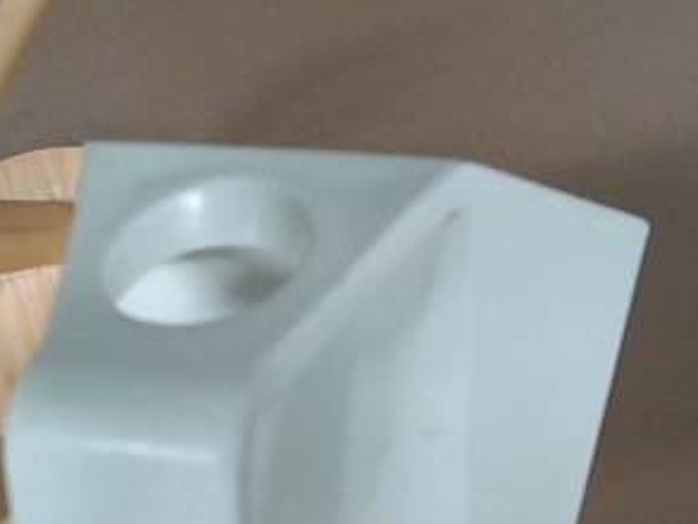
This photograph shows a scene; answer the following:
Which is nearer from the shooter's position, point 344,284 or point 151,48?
point 344,284

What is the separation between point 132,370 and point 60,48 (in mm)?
316

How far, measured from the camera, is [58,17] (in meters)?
0.371

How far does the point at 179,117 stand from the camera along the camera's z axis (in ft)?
1.221

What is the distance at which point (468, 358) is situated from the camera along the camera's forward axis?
11.3 cm

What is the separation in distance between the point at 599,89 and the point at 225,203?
0.294 m

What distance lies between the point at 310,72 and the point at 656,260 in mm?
157

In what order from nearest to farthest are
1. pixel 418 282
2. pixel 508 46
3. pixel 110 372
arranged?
pixel 110 372 < pixel 418 282 < pixel 508 46

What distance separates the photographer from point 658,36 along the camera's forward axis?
36.9 centimetres

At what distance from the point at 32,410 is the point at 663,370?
33.7 centimetres

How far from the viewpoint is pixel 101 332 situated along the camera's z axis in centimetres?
8.8

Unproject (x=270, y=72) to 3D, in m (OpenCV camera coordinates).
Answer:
(-0.030, -0.073, 0.371)

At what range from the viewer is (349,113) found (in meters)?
0.372

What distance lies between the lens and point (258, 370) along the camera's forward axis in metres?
0.084

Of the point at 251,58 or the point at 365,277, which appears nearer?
the point at 365,277

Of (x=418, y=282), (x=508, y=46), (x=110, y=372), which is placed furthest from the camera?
(x=508, y=46)

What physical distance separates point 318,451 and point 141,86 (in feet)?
0.983

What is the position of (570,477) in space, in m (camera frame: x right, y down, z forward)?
(0.033, 0.032, 0.132)

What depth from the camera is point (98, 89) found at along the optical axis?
1.220 ft

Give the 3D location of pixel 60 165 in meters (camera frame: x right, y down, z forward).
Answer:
(-0.111, -0.036, 0.363)

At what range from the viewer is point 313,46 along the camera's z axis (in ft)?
1.216

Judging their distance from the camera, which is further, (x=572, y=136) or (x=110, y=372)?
(x=572, y=136)

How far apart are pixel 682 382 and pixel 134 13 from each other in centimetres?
26.4
